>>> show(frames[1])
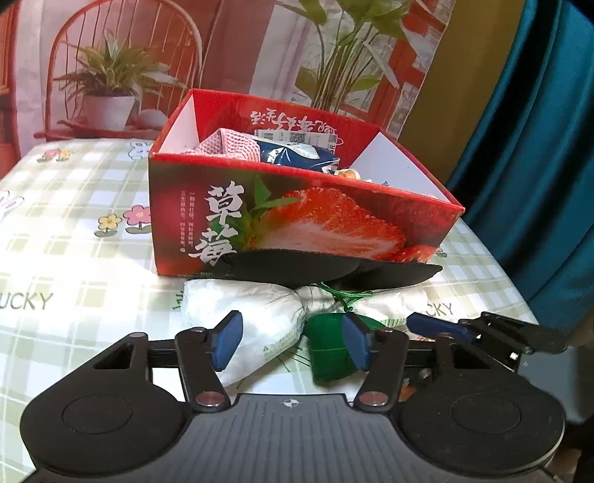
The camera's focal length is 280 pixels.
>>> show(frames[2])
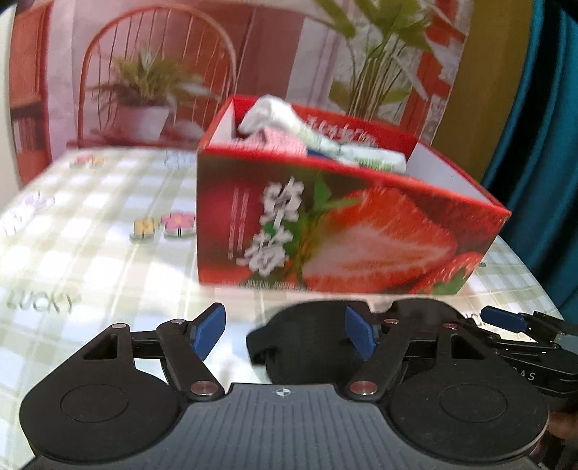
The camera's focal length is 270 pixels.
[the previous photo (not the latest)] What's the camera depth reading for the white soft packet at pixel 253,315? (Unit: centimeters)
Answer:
The camera is 20.1 cm from the white soft packet at pixel 253,315.
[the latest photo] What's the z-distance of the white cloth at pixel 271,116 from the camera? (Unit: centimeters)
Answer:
About 27.3 cm from the camera.
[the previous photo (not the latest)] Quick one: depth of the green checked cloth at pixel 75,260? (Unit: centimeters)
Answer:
Estimated at 22.0 cm.
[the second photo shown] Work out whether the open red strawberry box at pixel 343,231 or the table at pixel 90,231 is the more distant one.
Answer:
the table
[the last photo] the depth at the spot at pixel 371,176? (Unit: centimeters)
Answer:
Approximately 17.4 cm.
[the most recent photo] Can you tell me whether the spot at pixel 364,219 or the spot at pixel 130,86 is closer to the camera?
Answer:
Looks like the spot at pixel 364,219.
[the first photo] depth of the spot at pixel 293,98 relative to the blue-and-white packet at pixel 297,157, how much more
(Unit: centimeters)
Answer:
by 26.0 cm
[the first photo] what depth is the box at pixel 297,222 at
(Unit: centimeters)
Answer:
It's roughly 22.3 cm from the lens.
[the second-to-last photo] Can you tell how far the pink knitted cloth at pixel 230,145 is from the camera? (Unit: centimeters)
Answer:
I'd say 23.9 cm.
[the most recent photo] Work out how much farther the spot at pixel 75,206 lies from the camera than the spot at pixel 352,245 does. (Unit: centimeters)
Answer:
Depth difference is 6.4 cm.
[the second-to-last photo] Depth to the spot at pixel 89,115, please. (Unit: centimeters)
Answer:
Around 46.1 cm.
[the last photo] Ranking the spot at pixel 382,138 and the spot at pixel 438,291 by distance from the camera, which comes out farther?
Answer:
It would be the spot at pixel 382,138.
